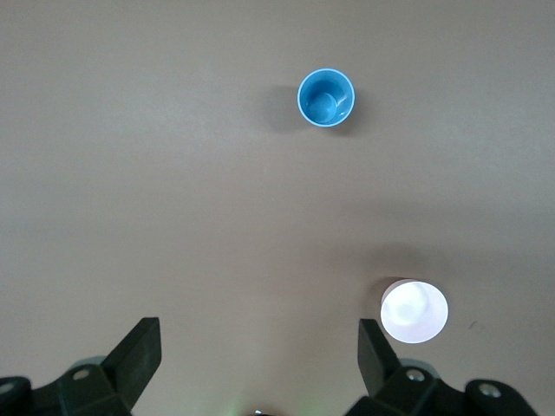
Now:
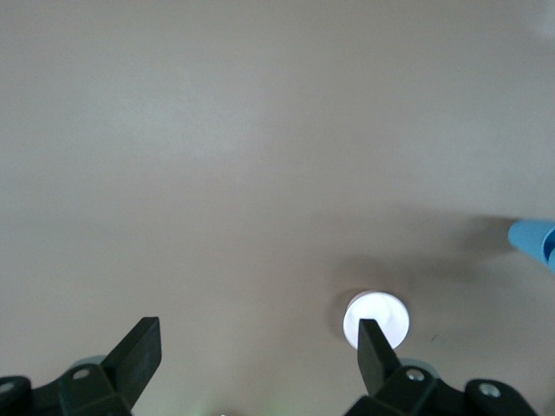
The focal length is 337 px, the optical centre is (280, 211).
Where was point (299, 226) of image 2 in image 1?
[331, 216]
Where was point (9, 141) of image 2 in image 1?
[28, 142]
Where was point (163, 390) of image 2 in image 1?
[197, 389]
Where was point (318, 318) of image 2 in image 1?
[353, 310]
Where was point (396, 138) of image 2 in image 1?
[429, 119]
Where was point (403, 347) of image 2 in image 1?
[442, 335]
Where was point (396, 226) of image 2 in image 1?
[432, 212]
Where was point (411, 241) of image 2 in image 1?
[447, 226]
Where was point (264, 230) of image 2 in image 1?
[294, 222]
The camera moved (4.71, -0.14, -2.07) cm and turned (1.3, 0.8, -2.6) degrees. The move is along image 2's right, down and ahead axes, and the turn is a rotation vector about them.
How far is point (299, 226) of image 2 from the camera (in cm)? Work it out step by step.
In image 1: (331, 216)
Lens distortion: small
Without the rotation = (331, 216) rotated by (-1.3, -0.8, 2.6) degrees = (326, 226)
Parallax in x = 326 - 299 = 27 px
Pixels from centre = 326 - 280 = 46 px
Depth = (focal length * move right - pixels from centre * move ahead) / parallax = (337 * 4.71 - 46 * (-2.07)) / 27 = (1587.27 - (-95.22)) / 27 = 1682.49 / 27 = 62.3 cm
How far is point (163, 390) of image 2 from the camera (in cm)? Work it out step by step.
In image 1: (197, 389)
Lens distortion: small
Without the rotation = (197, 389) rotated by (-1.3, -0.8, 2.6) degrees = (183, 395)
Parallax in x = 183 - 163 = 20 px
Pixels from centre = 183 - 280 = -97 px
Depth = (focal length * move right - pixels from centre * move ahead) / parallax = (337 * 4.71 - (-97) * (-2.07)) / 20 = (1587.27 - 200.79) / 20 = 1386.48 / 20 = 69.3 cm
